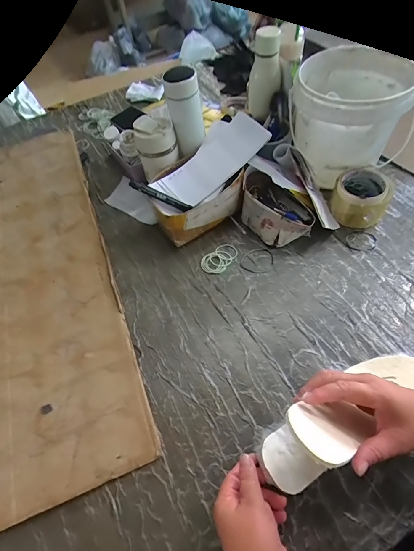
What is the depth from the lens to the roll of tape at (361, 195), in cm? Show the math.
Edge pixels: (330, 198), (392, 198)
True span across the view ≈ 12.0 cm
Apparent span = 392 − 330 = 62 px
Focal length ≈ 300 px
Distance = focal length × true span ÷ apparent span = 300 × 12.0 ÷ 62 = 58.1 cm
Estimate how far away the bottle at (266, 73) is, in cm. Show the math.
Edge pixels: (272, 25), (258, 121)
True span across the view ≈ 19.0 cm
Apparent span = √((272 − 258)² + (121 − 25)²) = 97 px
Distance = focal length × true span ÷ apparent span = 300 × 19.0 ÷ 97 = 58.8 cm
